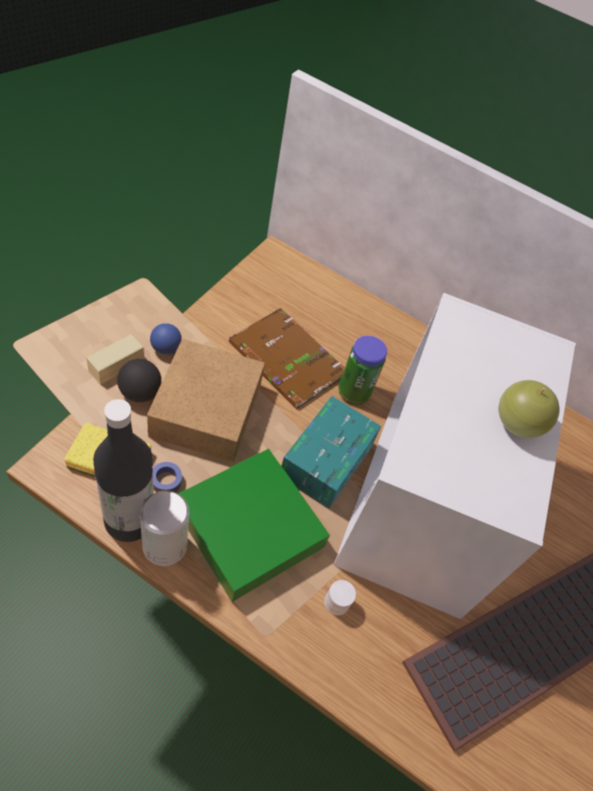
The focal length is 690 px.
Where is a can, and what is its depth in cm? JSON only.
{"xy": [164, 527], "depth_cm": 92.4}
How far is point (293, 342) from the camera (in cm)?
128.7
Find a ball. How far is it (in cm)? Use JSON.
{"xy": [165, 338], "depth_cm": 119.9}
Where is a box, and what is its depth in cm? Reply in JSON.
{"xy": [330, 451], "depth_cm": 109.8}
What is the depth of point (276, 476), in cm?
108.0
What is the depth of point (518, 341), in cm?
100.3
